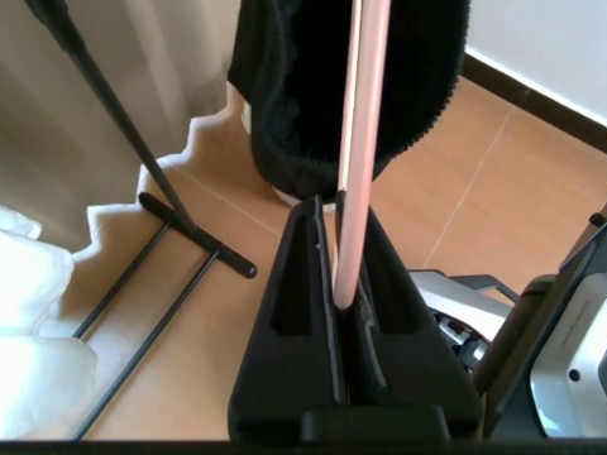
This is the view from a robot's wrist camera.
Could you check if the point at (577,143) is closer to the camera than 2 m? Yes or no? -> Yes.
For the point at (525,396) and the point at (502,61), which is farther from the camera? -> The point at (502,61) is further.
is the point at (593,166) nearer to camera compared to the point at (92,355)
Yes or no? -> No.
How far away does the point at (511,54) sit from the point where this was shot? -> Somewhere near 1.3 m.
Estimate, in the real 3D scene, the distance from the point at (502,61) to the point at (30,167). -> Around 1.4 m.
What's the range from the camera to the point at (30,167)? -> About 0.9 m.
